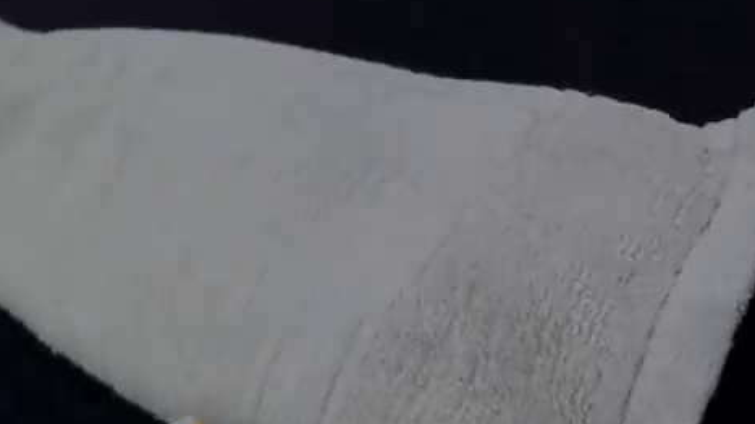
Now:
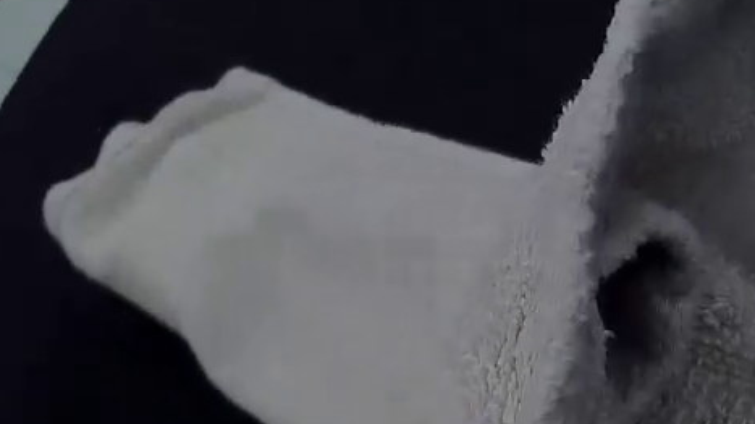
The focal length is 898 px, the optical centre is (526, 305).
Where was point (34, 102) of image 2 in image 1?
out of view
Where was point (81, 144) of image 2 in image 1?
out of view
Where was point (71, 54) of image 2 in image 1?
out of view
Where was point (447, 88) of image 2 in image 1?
[190, 3]
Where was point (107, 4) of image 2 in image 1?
out of view
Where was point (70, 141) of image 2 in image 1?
out of view
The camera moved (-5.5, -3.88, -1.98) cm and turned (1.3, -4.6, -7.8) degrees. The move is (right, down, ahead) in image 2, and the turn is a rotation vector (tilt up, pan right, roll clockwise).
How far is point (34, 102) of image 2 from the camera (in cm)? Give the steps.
In image 1: out of view, so can't triangulate
Depth ≈ 47.6 cm
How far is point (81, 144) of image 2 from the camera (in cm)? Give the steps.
In image 1: out of view, so can't triangulate
Depth ≈ 42.8 cm
